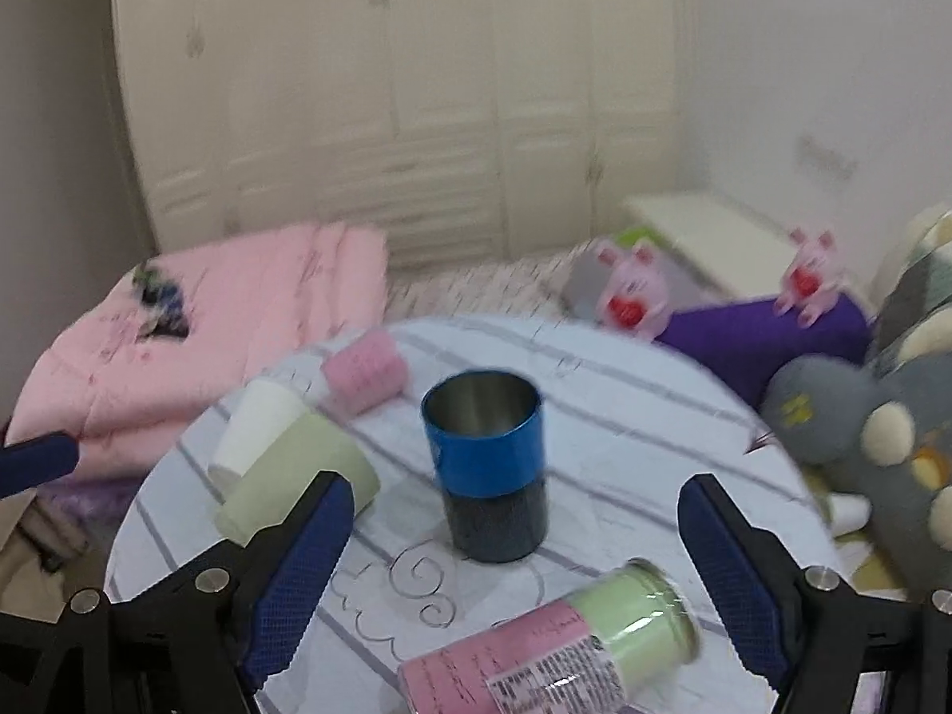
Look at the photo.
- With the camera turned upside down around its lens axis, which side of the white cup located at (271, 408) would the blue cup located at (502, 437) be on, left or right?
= left
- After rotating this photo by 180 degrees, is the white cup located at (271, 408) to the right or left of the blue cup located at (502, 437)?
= right
